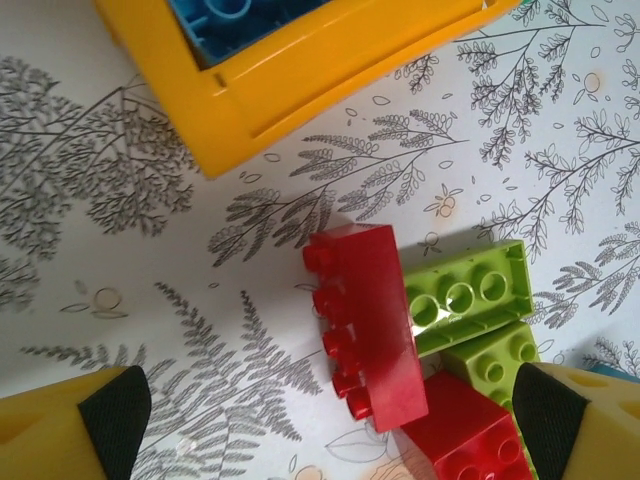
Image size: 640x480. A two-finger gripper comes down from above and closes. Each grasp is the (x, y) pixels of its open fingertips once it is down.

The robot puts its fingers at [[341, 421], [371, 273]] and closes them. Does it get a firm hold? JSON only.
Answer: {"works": false, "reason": "finger_hits_object"}

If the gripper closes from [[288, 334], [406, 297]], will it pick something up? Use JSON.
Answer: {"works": true}

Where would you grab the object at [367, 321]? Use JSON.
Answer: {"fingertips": [[282, 322], [411, 307]]}

